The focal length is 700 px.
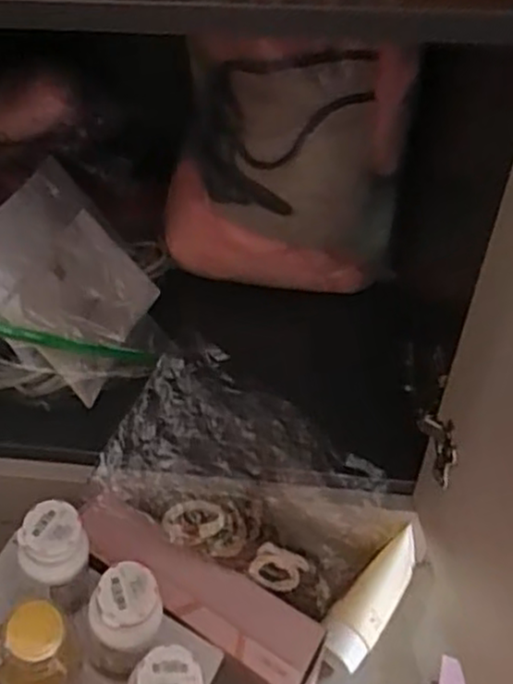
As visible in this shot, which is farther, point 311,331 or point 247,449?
point 311,331

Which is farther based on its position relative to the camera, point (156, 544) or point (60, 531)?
point (156, 544)

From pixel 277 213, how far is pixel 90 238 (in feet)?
0.64

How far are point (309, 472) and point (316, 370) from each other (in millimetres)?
263

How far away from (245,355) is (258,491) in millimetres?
273

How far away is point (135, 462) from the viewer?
0.60 m

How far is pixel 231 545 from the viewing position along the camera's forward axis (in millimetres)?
607

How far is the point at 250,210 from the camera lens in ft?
2.37

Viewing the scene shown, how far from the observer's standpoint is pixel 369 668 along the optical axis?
64.4 cm

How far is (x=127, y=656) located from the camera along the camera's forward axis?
500 millimetres

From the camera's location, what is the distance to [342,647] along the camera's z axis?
60.7 centimetres

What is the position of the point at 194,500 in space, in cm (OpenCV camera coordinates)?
(-5.4, 13.6, 61.8)

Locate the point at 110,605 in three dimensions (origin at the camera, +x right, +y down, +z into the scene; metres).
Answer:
(-0.096, 0.172, 0.469)

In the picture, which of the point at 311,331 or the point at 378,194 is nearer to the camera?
the point at 378,194

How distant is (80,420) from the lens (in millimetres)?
690

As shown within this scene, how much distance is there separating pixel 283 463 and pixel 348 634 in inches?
5.78

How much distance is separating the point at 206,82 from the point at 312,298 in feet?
0.94

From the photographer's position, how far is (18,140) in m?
0.72

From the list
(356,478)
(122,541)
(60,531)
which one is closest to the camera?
(60,531)

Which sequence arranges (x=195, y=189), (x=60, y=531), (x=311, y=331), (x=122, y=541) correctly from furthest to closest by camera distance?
(x=311, y=331) > (x=195, y=189) > (x=122, y=541) > (x=60, y=531)

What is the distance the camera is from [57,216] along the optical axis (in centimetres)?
70.5

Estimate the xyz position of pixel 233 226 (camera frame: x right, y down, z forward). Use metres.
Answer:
(-0.025, -0.122, 0.741)

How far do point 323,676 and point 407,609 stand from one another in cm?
12.3
